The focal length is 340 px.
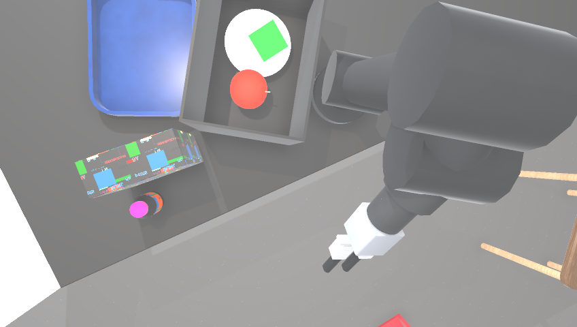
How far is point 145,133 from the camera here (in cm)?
72.7

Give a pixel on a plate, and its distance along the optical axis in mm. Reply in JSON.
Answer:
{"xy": [245, 46], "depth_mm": 718}

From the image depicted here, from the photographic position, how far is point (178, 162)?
0.540 metres

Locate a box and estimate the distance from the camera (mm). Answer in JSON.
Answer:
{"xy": [138, 162], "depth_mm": 533}

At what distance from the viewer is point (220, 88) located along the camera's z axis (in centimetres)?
73.9

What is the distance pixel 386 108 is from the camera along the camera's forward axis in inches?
17.03

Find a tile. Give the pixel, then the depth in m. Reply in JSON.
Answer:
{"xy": [268, 40], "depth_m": 0.706}

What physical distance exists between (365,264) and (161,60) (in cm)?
130.5

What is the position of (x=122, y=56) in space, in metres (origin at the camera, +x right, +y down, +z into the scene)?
(-0.353, -0.226, 0.715)

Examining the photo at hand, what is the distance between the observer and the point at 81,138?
0.713 m

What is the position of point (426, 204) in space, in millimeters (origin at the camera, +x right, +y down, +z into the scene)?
(164, 49, 399)

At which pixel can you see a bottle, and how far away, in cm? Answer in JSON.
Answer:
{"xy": [147, 205], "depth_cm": 64.5}

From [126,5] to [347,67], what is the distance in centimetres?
49.0

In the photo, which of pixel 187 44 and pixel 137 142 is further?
pixel 187 44

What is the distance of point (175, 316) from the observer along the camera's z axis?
152.4 cm

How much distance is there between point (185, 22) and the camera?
0.727 m

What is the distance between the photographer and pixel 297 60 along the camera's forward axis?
756mm

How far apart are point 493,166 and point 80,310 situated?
5.631ft

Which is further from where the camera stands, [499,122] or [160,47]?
[160,47]

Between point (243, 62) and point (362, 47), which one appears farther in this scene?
point (362, 47)

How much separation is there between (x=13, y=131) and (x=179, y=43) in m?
0.388
